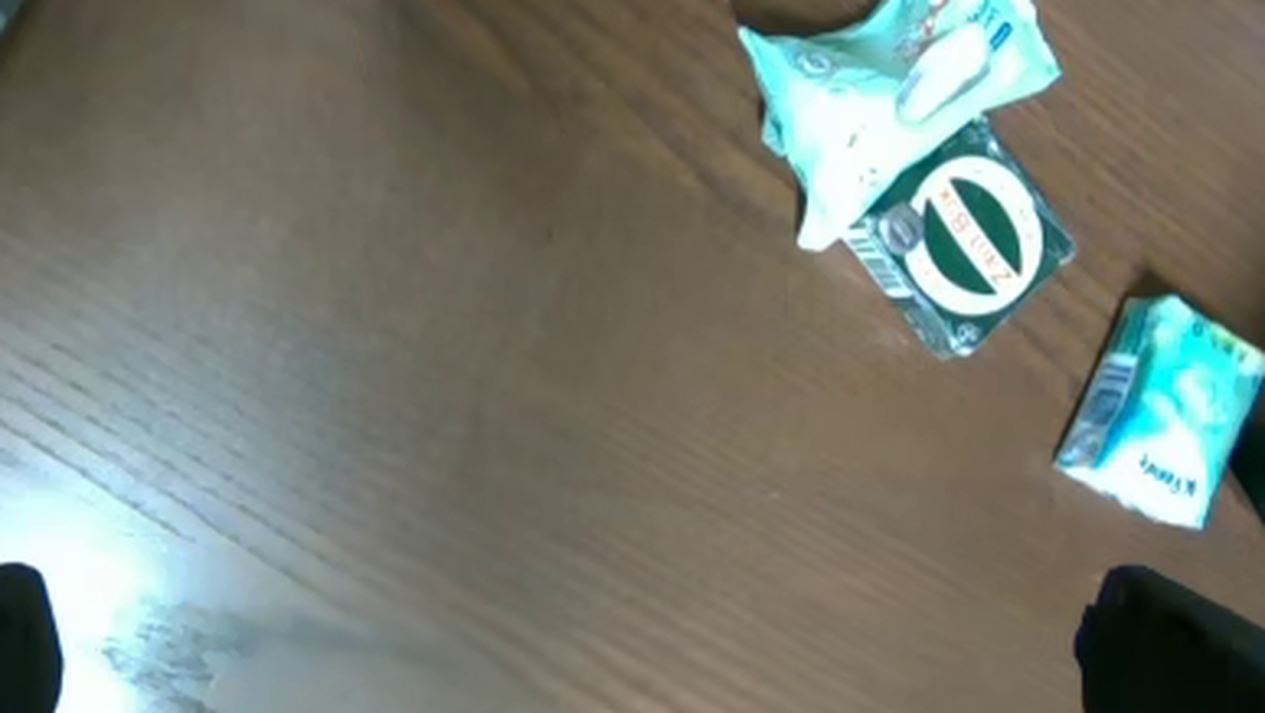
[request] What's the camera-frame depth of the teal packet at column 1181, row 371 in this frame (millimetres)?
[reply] 394 millimetres
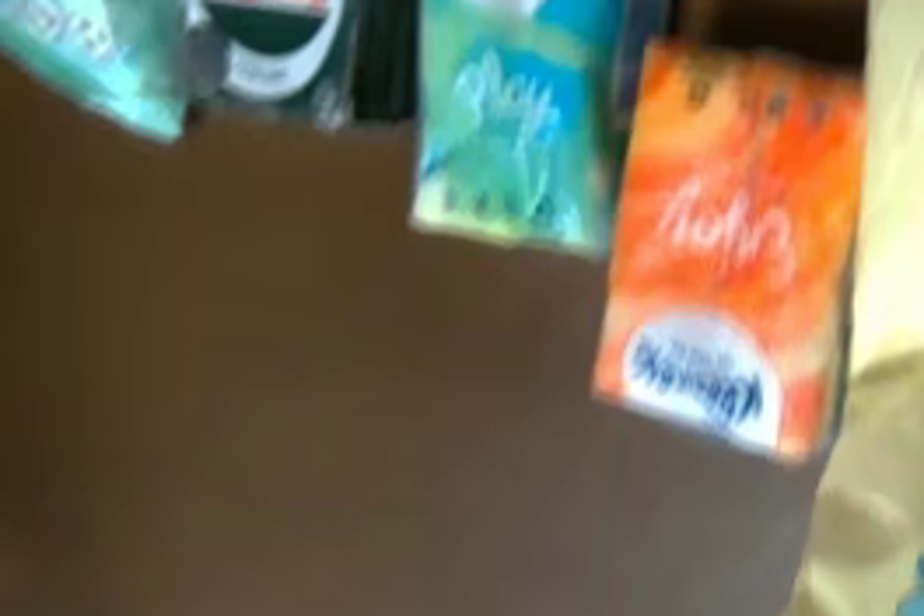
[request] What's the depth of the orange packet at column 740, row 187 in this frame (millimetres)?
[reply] 210 millimetres
